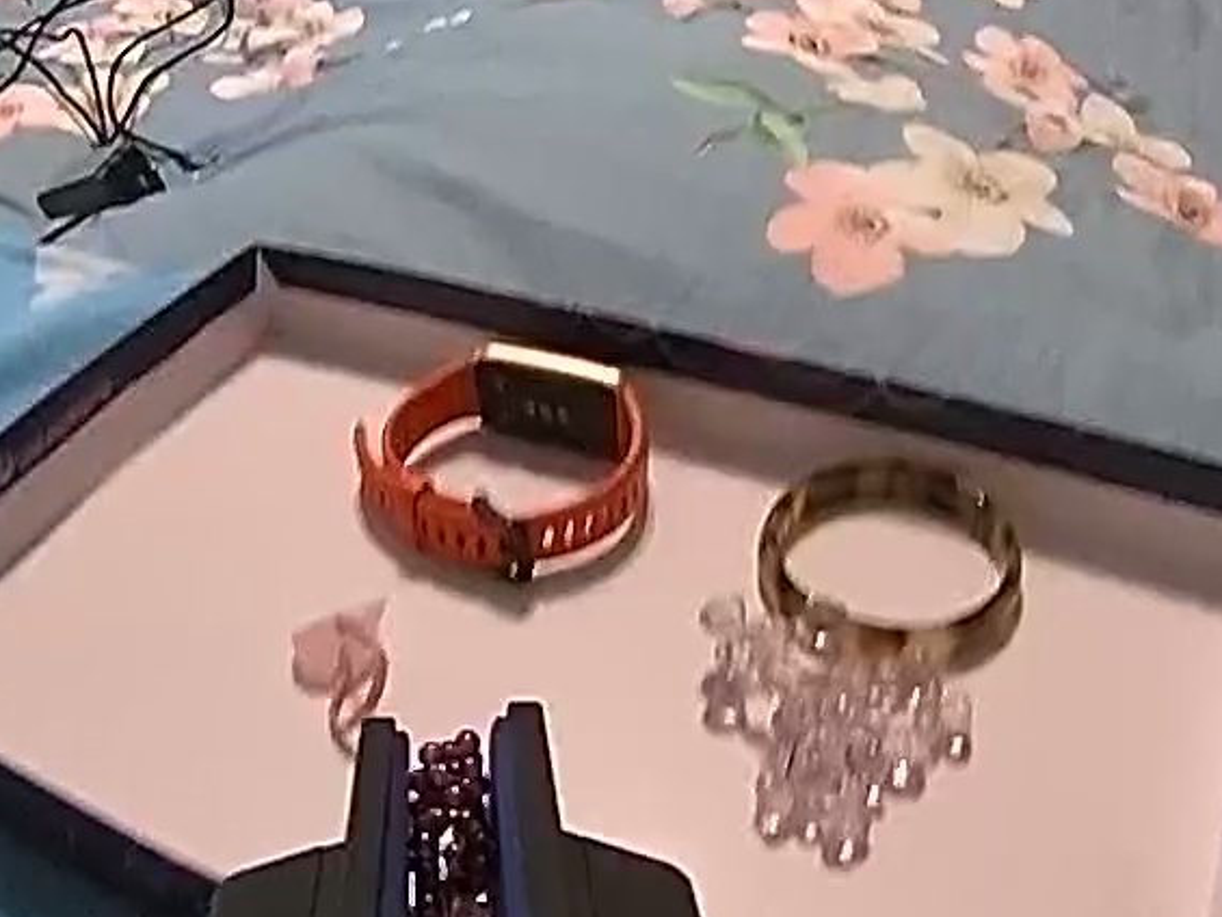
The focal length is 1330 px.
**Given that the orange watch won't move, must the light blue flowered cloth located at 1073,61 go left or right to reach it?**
left

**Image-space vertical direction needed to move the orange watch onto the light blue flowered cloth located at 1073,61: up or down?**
up

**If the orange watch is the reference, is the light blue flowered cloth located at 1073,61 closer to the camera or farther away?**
farther

